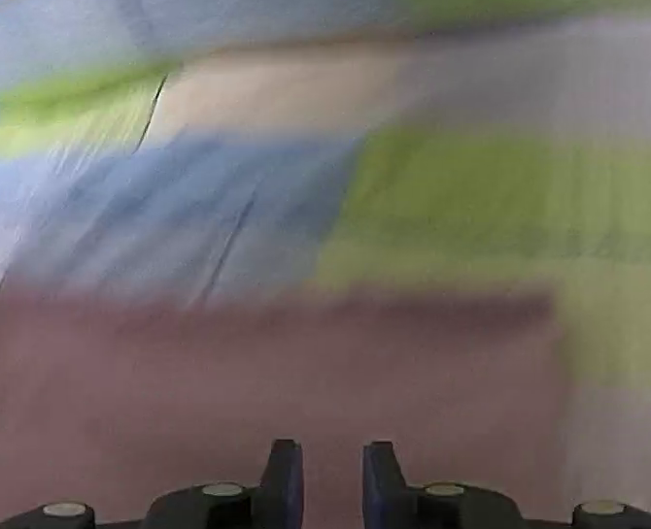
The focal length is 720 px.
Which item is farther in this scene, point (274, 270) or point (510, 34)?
point (510, 34)

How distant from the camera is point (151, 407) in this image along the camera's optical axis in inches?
9.74

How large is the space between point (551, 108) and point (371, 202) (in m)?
0.10

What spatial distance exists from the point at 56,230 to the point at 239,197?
10.2cm

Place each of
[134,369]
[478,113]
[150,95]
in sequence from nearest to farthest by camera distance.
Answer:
[134,369] → [478,113] → [150,95]

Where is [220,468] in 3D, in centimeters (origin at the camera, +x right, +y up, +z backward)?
(-3.3, -6.3, -22.0)

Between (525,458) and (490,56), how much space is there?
0.810 feet

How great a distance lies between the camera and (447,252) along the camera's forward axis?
0.27 m

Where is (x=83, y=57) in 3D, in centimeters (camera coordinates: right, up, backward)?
(-15.6, 13.3, -43.8)

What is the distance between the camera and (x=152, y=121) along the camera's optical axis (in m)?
0.42

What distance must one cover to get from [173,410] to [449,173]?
0.15 m

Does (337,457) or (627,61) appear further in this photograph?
(627,61)

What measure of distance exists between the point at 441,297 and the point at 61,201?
229 millimetres

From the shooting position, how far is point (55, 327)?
29.6 cm

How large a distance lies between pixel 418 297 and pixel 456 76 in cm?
15.9

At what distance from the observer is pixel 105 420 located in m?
0.25

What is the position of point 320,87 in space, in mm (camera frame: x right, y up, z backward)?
(-3, 98, -397)

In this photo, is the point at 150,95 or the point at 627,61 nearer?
the point at 627,61

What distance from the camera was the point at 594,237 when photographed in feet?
0.86

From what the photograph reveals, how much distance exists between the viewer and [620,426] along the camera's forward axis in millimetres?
196

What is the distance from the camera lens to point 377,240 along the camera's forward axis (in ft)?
0.95

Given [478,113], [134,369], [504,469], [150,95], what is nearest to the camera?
[504,469]

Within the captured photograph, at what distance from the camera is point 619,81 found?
33.6 centimetres
